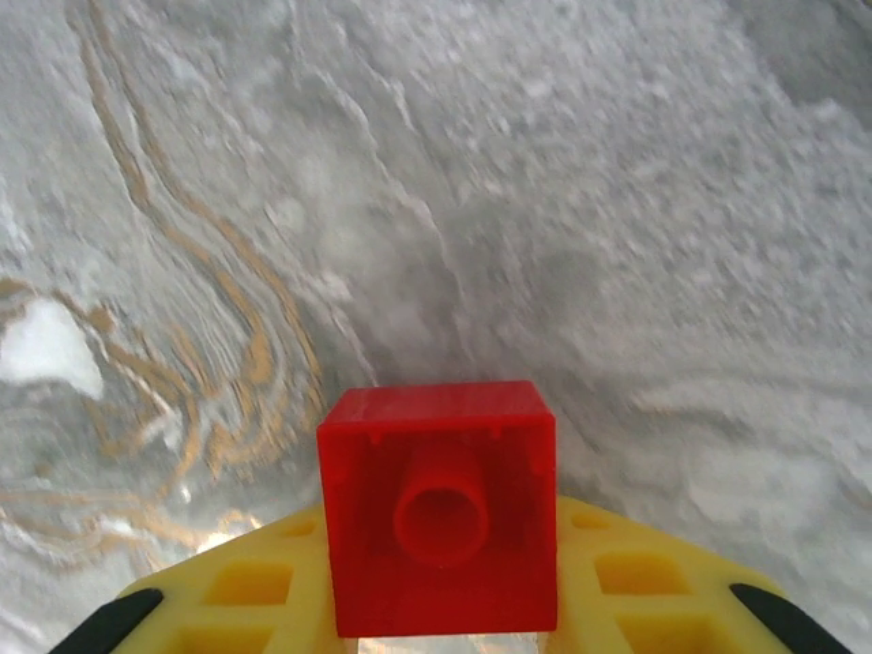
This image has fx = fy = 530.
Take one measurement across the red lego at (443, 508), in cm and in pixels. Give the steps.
Physical size ≈ 3.0 cm
Opposite edges: (325, 513), (555, 505)
Apparent size = √((555 − 325)² + (513 − 505)²) = 230 px
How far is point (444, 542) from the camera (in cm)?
6.6
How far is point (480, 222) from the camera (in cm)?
9.2
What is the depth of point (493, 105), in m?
0.09
